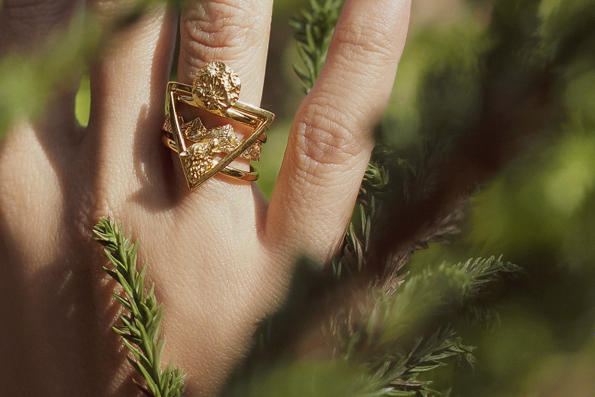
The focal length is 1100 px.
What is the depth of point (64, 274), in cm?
22.0
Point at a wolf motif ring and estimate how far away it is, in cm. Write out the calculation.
Pixel: (217, 138)
Edges: (201, 70), (232, 178)
Size in pixels = sqrt((232 - 201)^2 + (178 - 70)^2) = 112 px
Actual size ≈ 2.1 cm
Distance = focal length * actual size / size in pixels = 1100 * 2.1 / 112 = 20.6 cm
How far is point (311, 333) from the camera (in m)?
0.11
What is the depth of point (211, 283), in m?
0.21
